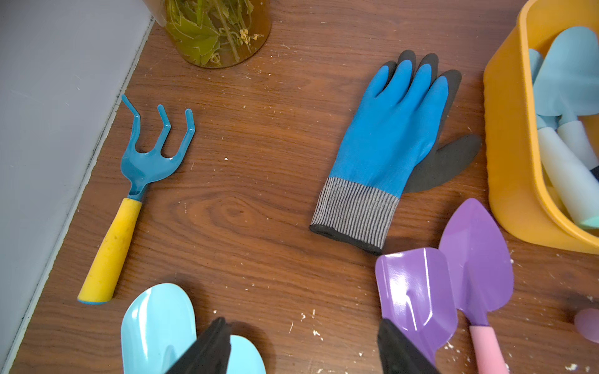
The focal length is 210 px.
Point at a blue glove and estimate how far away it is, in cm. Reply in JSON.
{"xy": [390, 139], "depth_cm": 23.7}
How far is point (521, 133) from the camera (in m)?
0.186
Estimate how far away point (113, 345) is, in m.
0.213
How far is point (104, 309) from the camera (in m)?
0.223
